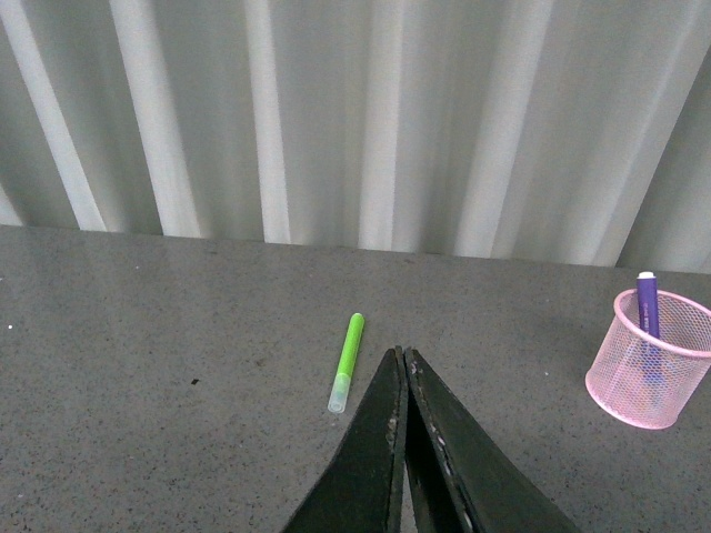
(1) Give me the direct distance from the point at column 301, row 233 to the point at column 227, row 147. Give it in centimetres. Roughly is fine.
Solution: around 16 centimetres
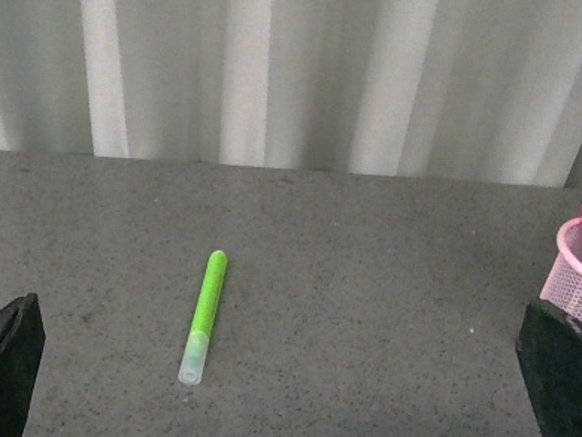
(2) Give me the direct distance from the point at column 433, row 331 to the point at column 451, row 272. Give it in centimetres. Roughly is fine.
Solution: around 8 centimetres
